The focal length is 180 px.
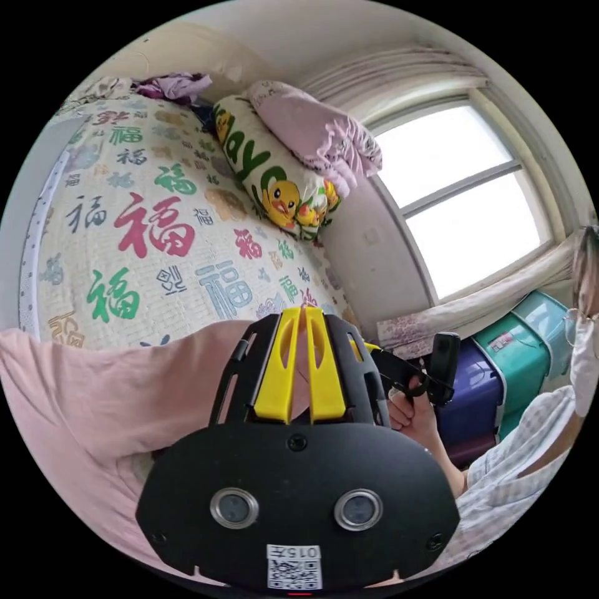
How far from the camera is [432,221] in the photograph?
0.992 meters

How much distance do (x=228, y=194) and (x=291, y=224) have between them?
13.63 inches

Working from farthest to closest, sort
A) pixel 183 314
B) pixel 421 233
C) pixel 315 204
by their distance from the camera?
pixel 421 233, pixel 315 204, pixel 183 314

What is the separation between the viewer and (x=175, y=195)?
41.7cm

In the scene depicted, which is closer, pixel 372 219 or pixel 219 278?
pixel 219 278

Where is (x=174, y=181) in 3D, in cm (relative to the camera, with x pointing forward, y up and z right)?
(41.7, 43.1, -44.0)

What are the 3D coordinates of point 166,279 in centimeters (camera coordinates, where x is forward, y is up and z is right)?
(35.6, 6.7, -33.5)

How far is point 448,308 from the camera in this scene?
82.6cm

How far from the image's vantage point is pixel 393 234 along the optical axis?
39.42 inches

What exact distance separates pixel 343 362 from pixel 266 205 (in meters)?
0.817

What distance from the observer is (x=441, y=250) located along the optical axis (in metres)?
1.025

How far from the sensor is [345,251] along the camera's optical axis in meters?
1.155

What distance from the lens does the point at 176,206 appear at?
1.366 feet

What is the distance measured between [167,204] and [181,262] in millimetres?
213

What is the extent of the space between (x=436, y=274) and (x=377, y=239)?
56.1 centimetres

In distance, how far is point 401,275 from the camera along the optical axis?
1043 millimetres

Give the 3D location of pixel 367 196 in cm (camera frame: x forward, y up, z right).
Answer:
(97.4, 71.8, 43.4)

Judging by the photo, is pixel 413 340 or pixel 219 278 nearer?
pixel 219 278

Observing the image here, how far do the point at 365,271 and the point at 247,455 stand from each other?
1219 millimetres

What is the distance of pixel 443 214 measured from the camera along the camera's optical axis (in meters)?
0.936

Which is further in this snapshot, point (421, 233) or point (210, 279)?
point (421, 233)

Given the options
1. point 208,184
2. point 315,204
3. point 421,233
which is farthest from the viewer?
point 421,233

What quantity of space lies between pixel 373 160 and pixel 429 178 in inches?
25.69
